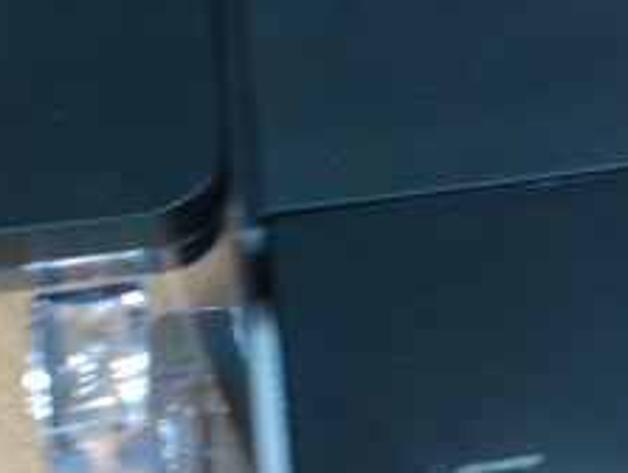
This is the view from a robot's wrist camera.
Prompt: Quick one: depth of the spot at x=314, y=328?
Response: Depth: 179 mm.

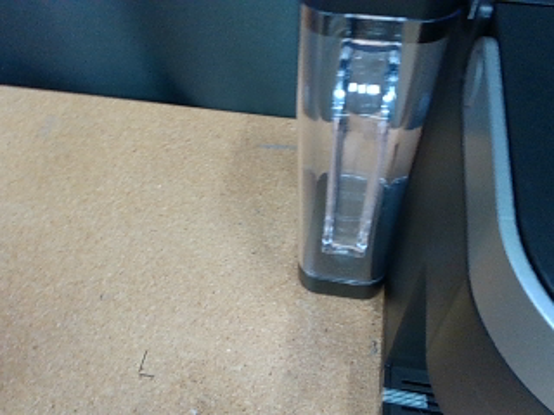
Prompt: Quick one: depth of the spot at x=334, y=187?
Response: Depth: 282 mm.

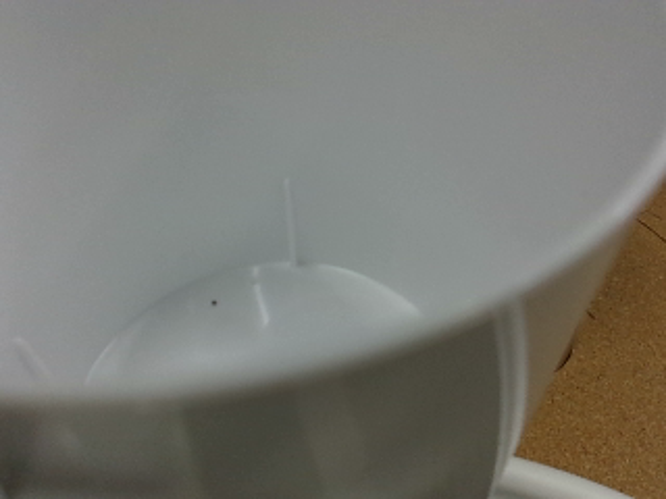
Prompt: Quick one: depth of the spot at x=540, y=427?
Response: Depth: 441 mm.

